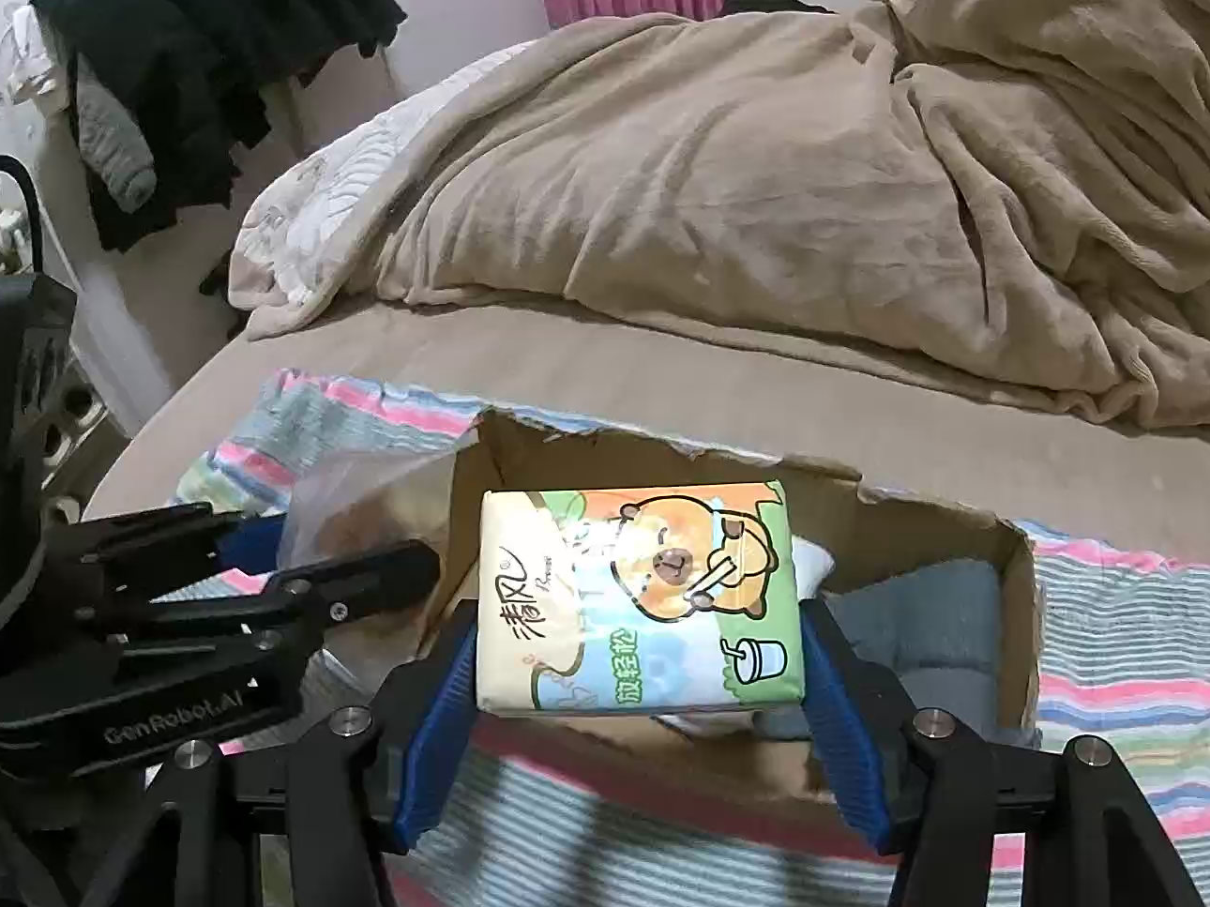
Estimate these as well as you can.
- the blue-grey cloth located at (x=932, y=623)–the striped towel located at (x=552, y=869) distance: 18 cm
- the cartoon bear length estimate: 3 cm
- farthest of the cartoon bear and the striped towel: the striped towel
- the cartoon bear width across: 2 cm
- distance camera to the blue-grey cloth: 20 cm
